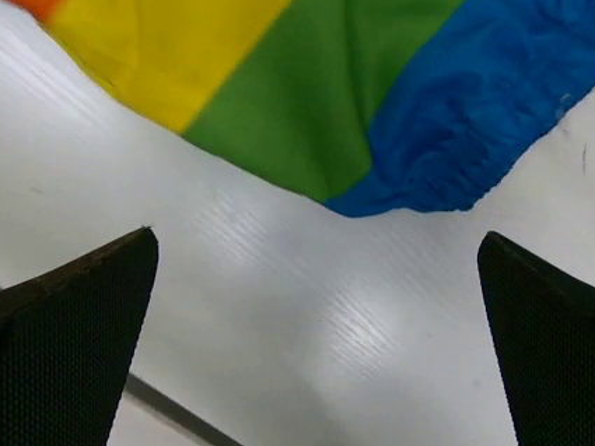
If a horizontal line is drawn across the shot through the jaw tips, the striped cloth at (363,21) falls above it.
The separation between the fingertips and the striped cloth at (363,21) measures 12 cm.
